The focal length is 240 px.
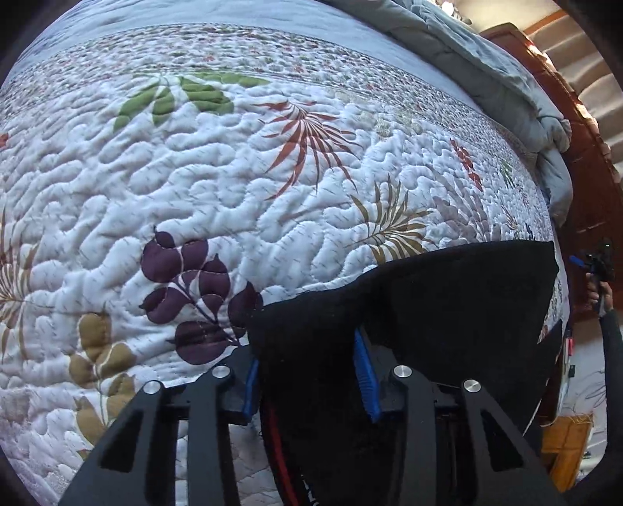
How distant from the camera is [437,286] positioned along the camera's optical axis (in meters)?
0.16

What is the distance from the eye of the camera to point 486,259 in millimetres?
215

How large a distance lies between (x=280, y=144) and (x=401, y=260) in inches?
4.59

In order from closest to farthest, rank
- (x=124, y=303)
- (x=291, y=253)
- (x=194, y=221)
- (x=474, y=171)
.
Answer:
(x=124, y=303)
(x=194, y=221)
(x=291, y=253)
(x=474, y=171)

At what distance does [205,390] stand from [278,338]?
4.5 centimetres

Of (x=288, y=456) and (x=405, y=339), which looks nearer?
(x=288, y=456)

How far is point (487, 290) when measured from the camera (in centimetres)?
20.0

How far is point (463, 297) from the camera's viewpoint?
0.569ft

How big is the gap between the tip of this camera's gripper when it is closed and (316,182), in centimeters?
9.2

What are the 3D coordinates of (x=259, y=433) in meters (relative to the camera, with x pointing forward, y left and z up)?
(0.094, 0.025, -0.083)

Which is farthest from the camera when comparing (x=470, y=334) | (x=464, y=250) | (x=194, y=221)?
(x=464, y=250)

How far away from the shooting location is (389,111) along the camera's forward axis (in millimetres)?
232

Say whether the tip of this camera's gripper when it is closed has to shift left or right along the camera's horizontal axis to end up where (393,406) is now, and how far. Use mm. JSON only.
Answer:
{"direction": "right", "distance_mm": 26}

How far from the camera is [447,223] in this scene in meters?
0.20

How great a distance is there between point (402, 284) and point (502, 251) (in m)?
0.22

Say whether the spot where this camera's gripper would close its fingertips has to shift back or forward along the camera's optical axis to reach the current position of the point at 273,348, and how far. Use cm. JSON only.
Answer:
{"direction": "back", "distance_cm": 2.9}

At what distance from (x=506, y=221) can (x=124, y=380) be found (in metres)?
0.48

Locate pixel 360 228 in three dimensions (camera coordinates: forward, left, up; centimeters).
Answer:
(15.6, -3.3, 2.4)

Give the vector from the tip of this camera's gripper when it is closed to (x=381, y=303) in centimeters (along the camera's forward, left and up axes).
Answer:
(0.8, -4.3, 1.2)

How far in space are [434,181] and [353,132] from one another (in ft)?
0.33

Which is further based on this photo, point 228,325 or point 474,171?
point 474,171

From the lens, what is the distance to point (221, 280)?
11.0 cm

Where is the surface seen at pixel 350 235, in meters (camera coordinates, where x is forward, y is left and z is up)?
(0.151, -0.025, 0.019)

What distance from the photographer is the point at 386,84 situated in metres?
0.26

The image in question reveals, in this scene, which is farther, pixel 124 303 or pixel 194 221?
pixel 194 221

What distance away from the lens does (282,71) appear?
0.18m

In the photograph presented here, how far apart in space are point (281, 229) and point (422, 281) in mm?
105
